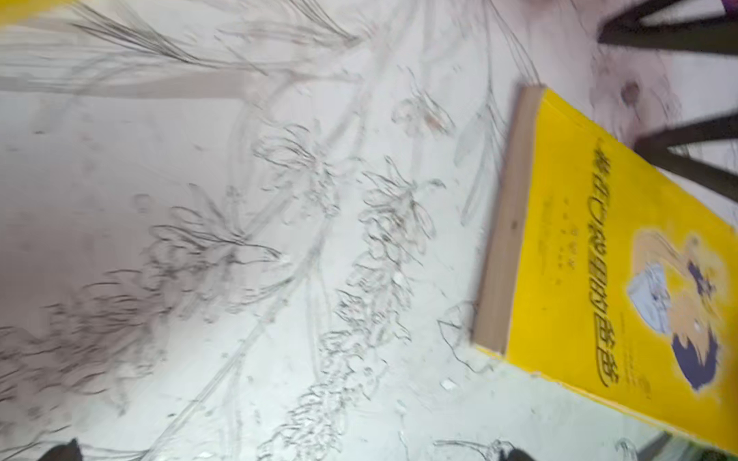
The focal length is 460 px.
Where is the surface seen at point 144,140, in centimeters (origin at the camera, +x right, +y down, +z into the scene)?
(-8.7, -3.2, 16.4)

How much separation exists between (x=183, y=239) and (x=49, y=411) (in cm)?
7.1

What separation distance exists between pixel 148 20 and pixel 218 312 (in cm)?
11.3

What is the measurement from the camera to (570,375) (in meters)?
0.25

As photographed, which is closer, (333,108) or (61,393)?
(61,393)

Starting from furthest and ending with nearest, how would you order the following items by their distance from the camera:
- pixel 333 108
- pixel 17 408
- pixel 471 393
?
pixel 471 393
pixel 333 108
pixel 17 408

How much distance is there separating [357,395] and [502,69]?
189 mm

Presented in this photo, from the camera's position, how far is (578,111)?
0.950 ft

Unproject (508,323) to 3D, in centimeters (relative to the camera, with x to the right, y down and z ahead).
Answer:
(6.4, 4.2, 23.9)

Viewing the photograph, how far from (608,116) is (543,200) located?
110mm

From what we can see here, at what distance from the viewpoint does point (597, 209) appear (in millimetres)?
287

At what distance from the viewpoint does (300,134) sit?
20.2 cm

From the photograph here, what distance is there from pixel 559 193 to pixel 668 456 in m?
0.18

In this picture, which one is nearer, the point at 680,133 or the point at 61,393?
the point at 61,393

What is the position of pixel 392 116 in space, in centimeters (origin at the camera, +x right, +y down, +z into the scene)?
(0.9, -5.3, 23.3)

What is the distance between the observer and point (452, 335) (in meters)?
0.24

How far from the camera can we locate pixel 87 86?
154 millimetres

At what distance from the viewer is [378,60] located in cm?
23.1

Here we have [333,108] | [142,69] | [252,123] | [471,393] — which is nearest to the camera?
[142,69]

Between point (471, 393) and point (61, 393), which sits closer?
point (61, 393)

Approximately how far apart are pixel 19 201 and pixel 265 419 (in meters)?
0.12

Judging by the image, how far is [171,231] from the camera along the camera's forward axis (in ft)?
0.55

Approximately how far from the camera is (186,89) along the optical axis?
6.90 inches
